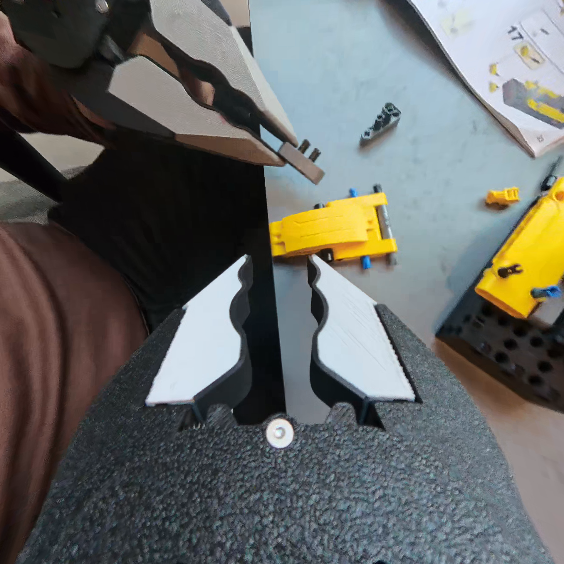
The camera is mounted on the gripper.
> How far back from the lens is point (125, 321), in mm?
approximately 230mm
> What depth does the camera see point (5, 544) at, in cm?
approximately 14.0cm
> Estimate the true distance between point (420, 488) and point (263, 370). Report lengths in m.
approximately 0.136m
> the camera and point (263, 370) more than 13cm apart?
yes
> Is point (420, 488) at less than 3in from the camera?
yes
